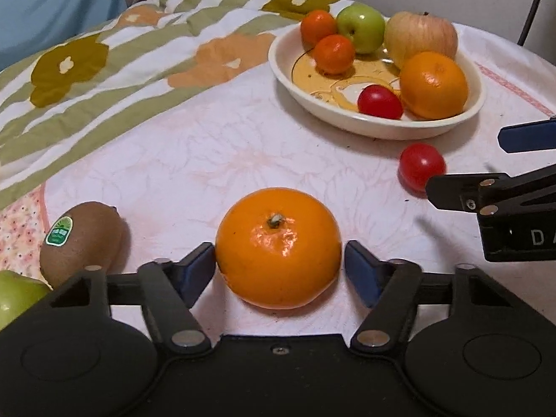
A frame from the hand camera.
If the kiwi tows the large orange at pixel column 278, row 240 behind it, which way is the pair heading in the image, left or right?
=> left
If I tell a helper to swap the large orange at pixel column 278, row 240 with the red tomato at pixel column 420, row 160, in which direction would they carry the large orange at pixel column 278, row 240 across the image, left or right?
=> right
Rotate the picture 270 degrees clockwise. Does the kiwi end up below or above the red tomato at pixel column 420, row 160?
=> below
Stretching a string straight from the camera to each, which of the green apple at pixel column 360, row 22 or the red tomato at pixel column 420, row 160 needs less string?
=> the red tomato
